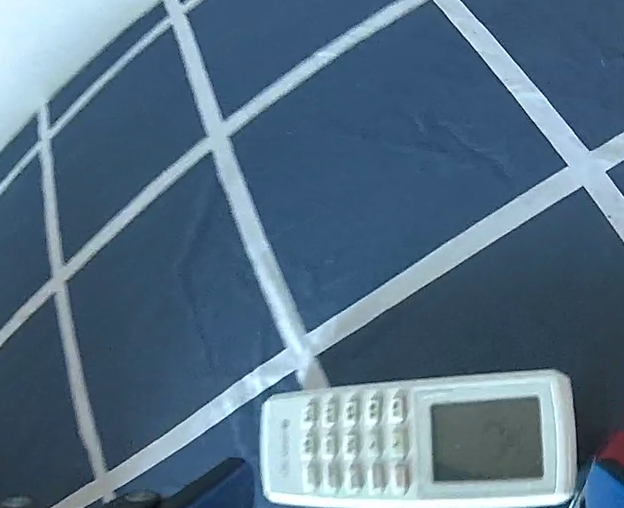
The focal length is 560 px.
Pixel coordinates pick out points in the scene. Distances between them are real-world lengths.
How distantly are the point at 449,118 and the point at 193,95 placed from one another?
186mm

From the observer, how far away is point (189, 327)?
31.2 cm

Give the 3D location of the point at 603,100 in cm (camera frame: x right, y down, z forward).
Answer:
(13.4, -7.7, 24.0)

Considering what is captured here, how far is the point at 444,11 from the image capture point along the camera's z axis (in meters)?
0.302

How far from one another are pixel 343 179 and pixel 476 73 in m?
0.089

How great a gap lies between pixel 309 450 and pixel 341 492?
2.3 cm

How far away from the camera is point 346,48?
12.80 inches

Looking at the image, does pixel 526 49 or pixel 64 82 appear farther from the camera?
pixel 64 82

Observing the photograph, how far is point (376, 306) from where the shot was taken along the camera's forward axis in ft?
0.857

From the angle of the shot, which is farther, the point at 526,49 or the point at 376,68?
the point at 376,68

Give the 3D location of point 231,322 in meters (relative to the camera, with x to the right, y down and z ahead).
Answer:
(-0.043, 0.035, 0.298)

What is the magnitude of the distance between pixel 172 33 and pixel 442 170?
27.0cm

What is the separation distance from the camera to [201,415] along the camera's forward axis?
0.290 meters

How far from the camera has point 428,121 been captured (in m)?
0.281

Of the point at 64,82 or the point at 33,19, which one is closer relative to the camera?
the point at 33,19

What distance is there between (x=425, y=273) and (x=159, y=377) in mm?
162

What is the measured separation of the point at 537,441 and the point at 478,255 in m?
0.089

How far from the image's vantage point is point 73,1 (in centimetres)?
42.6

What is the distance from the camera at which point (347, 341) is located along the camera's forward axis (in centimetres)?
26.2

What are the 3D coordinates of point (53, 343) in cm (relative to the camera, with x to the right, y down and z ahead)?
(-18.6, 5.6, 37.4)

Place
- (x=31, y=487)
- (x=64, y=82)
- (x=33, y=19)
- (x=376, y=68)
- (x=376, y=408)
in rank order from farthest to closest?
(x=64, y=82)
(x=33, y=19)
(x=31, y=487)
(x=376, y=68)
(x=376, y=408)

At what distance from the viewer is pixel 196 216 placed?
13.24 inches

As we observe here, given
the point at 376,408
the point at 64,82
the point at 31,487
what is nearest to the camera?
the point at 376,408
